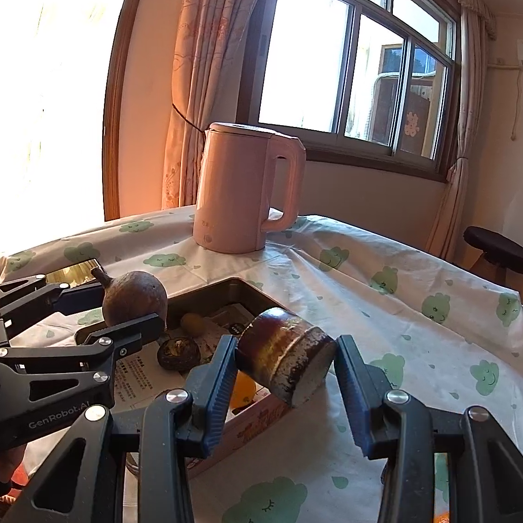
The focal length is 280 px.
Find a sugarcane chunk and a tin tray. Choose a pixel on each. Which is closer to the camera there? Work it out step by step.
Sugarcane chunk: pixel (285, 357), depth ≈ 9.8 cm
Tin tray: pixel (234, 290), depth ≈ 33.1 cm
Comparison: 9.8 < 33.1
Closer: sugarcane chunk
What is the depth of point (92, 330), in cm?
20.9
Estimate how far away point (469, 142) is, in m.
1.738
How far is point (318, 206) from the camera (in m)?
1.498
